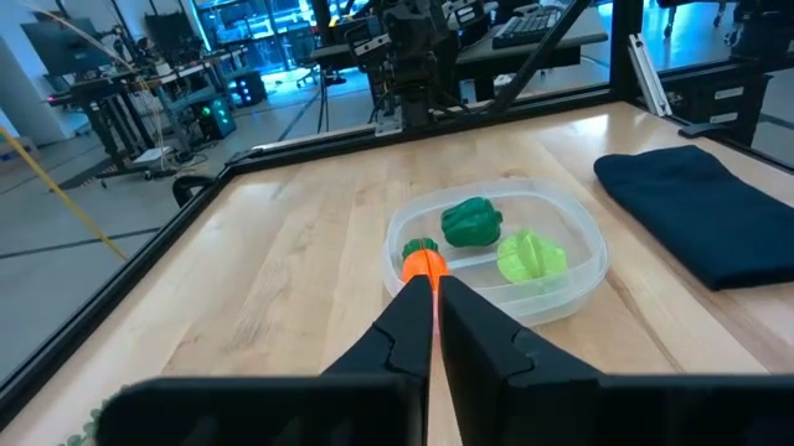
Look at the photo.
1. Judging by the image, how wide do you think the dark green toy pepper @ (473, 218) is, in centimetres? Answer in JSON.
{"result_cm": 5.6}
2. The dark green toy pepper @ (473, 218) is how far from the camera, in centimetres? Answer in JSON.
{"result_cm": 37.9}
